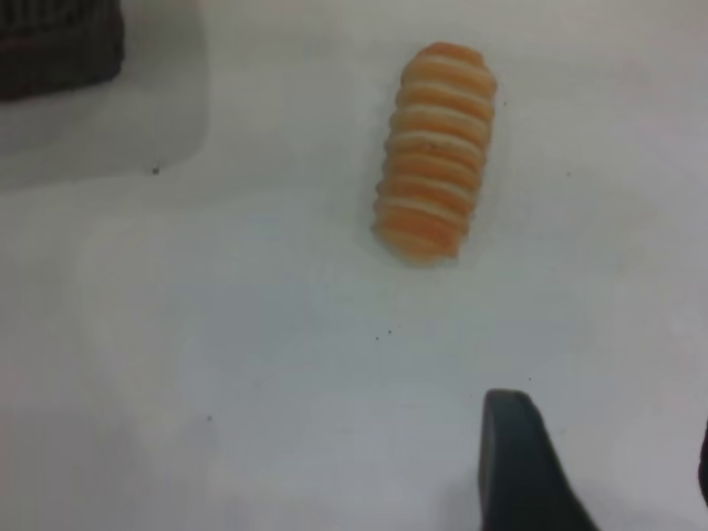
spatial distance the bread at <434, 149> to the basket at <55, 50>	26.2 centimetres
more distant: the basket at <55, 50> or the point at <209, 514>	The basket at <55, 50>
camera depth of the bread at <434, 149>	40.8 centimetres
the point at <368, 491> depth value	39.0 centimetres
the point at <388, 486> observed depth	39.1 centimetres
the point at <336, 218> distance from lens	44.5 centimetres
